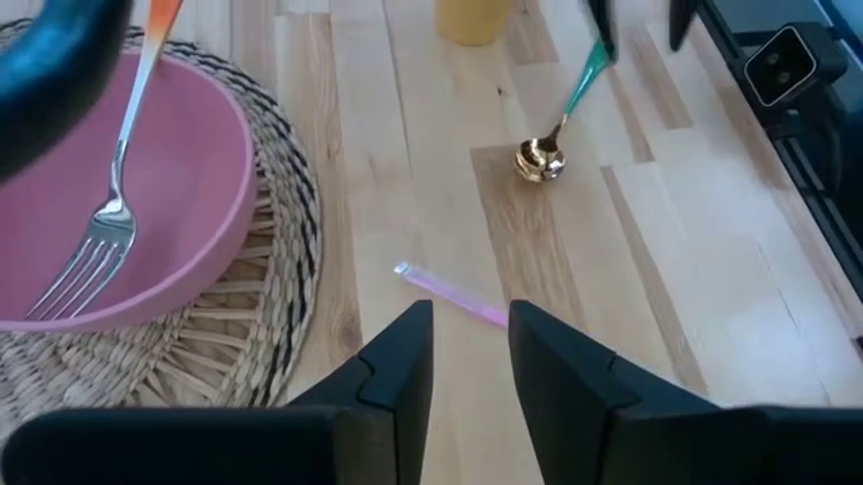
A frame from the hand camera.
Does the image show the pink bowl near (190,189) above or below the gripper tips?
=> above
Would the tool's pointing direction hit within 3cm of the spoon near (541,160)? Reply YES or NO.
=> NO
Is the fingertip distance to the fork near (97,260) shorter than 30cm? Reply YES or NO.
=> YES
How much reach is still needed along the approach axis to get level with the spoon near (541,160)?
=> 20.1cm
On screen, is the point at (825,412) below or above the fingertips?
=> below
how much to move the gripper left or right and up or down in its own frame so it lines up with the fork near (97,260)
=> left: 18.3cm, then down: 2.7cm
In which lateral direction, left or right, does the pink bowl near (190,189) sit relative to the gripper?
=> left
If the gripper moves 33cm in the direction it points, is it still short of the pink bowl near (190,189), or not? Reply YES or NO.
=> NO
